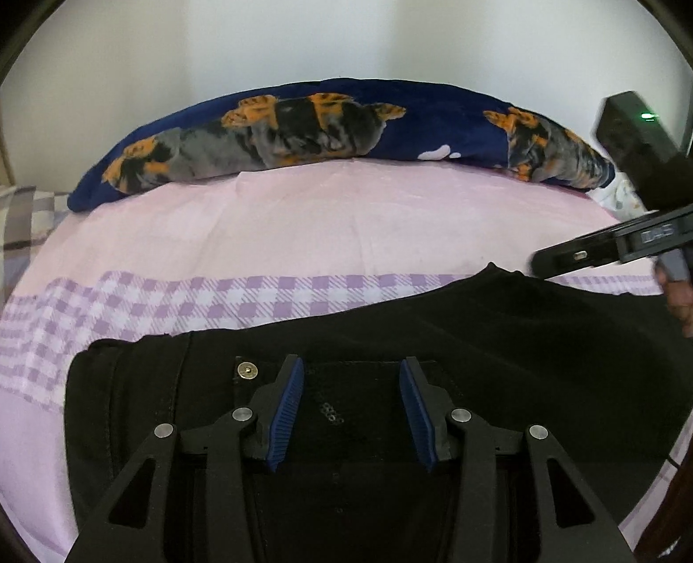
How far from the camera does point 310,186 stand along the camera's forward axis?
0.305m

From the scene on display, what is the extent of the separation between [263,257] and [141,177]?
256mm

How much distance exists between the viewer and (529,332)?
0.504 feet

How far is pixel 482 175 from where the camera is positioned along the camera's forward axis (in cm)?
38.1

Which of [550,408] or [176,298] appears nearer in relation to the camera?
[550,408]

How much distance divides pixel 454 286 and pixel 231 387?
16.0cm

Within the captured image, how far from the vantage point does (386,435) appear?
0.108m

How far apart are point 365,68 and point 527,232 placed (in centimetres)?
37.1

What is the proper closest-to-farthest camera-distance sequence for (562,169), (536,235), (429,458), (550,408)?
(429,458) < (550,408) < (536,235) < (562,169)

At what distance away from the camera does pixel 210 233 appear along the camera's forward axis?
24.2 cm

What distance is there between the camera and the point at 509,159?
36.8cm

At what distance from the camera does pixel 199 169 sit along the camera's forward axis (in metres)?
0.300

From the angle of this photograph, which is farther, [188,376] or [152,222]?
[152,222]

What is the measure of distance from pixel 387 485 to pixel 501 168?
49.0 centimetres

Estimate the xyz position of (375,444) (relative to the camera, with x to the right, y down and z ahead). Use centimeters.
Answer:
(1.3, 7.2, 10.5)

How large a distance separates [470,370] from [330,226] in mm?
181

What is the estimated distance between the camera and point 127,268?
0.665 feet

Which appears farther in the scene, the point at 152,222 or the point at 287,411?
the point at 152,222

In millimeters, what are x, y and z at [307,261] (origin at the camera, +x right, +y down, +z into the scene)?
(-33, -17, 226)

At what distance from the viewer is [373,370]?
0.131 metres

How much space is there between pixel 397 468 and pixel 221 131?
378mm

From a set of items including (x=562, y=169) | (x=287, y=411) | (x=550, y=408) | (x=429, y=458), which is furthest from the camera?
(x=562, y=169)

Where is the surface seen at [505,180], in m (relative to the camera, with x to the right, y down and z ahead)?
(0.270, -0.174, 0.384)
